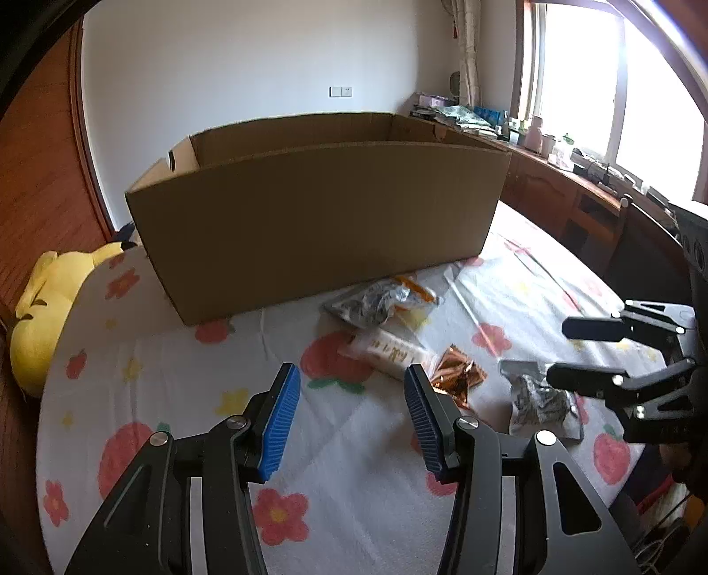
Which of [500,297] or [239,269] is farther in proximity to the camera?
[500,297]

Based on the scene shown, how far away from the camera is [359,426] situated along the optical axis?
0.454 feet

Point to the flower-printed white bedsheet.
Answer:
[354, 442]

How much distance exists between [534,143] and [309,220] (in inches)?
62.87

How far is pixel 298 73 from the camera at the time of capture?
1.25 metres

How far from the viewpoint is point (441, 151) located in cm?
15.4

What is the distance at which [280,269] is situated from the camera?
0.583 ft

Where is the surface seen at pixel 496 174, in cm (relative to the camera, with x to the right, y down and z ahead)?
(11.7, -10.5, 18.5)

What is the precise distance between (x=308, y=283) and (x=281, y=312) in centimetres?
2.9

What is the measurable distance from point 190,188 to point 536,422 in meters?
0.23

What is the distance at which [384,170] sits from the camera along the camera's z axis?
152mm

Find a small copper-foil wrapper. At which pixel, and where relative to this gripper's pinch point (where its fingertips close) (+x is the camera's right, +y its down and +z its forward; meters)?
[458,373], offset (0.061, 0.007, 0.017)

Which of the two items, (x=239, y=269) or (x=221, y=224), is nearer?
(x=221, y=224)

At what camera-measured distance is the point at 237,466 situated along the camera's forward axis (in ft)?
0.18

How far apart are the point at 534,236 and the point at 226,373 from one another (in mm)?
385

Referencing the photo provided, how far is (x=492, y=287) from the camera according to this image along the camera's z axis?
22.5cm

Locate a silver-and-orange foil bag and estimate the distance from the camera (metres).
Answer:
(380,301), 0.183 metres

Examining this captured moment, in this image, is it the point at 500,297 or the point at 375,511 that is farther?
the point at 500,297

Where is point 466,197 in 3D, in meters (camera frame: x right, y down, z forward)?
(0.089, -0.083, 0.192)

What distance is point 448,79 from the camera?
4.961 feet
